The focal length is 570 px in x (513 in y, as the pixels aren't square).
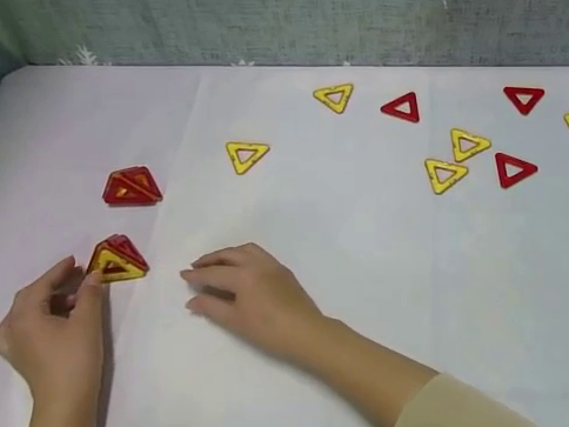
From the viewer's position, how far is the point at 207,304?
0.519 metres

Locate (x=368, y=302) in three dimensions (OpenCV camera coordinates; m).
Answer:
(0.075, 0.086, 0.510)

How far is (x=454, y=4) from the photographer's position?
557 mm

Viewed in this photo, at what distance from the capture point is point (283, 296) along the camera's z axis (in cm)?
48.6

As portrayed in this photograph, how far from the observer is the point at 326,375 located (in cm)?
47.7

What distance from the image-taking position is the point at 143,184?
605 millimetres

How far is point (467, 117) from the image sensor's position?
0.589 metres

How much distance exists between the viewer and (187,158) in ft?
2.068

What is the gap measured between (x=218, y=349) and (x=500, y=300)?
24.1 centimetres

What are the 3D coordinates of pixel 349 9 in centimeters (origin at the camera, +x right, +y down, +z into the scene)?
(6.8, -24.4, 59.4)

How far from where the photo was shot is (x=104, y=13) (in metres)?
0.659

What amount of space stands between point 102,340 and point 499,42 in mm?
503

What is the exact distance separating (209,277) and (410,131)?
0.850 feet

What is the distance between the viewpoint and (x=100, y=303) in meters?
0.544

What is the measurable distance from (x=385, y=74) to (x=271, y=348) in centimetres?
35.3

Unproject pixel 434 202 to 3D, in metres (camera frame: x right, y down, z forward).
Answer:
(0.147, -0.011, 0.550)
